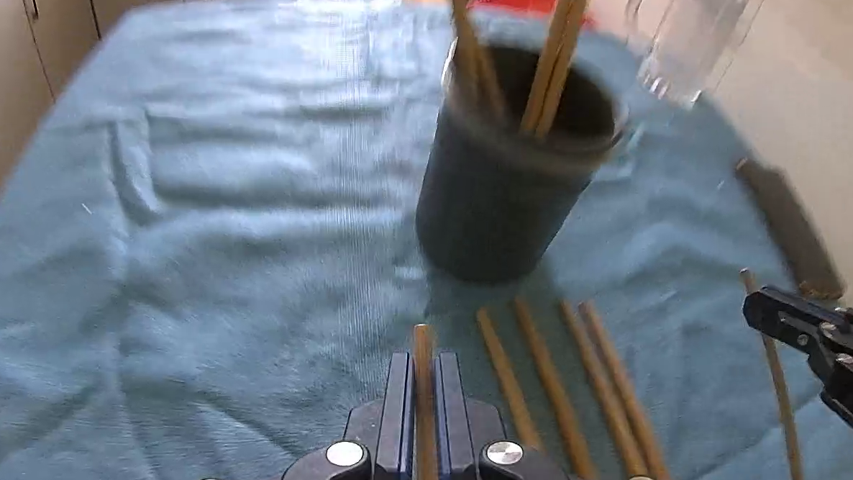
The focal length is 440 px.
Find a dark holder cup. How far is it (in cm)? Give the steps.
Location: (498, 192)
Edge pixels: (430, 151), (588, 183)
Size in pixels = √((588 − 430)² + (183 − 151)²) = 161 px
True size ≈ 7.1 cm
Distance = focal length × true size / size in pixels = 440 × 7.1 / 161 = 19.4 cm
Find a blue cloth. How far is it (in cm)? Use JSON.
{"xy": [198, 270], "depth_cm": 20.8}
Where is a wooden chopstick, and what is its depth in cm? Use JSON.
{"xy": [562, 406], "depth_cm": 19.3}
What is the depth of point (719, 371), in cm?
22.1
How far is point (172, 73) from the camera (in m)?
0.308
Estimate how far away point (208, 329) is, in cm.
19.0
